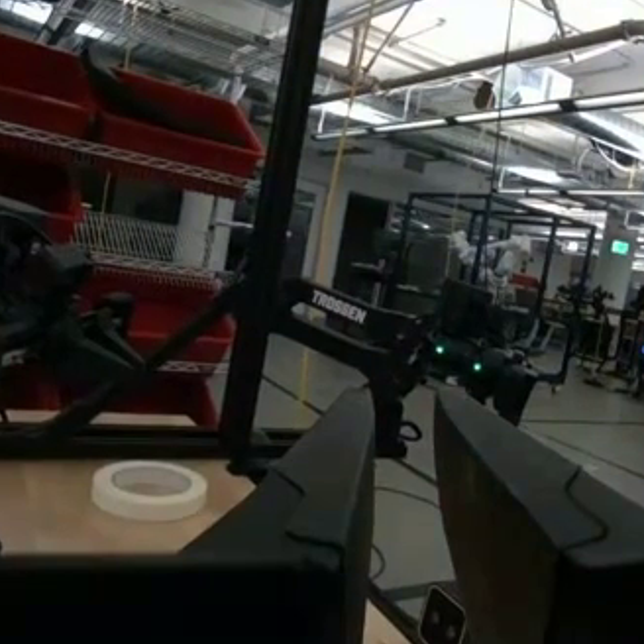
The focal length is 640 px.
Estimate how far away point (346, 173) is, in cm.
502.7
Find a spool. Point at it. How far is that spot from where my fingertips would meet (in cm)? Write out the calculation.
Where the fingertips would meet: at (402, 414), depth: about 11.0 cm
Spool: at (146, 491), depth: about 64.8 cm
Ahead = object depth - fingertip depth = 64.8 - 11.0 = 53.8 cm
Right of the fingertips: about -21.2 cm
Down from the fingertips: about 17.4 cm
Straight-line distance = sqrt(ahead^2 + right^2 + down^2) = sqrt(53.8^2 + (-21.2)^2 + 17.4^2) = 60.4 cm
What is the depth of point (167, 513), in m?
0.595
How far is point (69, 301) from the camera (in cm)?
61.8
